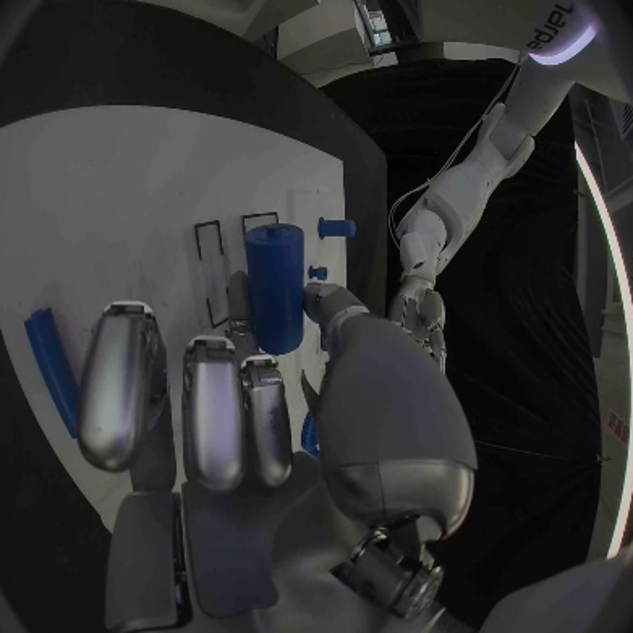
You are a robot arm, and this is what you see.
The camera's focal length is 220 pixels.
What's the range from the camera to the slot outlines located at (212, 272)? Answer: 13.1 centimeters
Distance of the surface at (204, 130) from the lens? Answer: 11.7 centimeters
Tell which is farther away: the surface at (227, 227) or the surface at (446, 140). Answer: the surface at (446, 140)
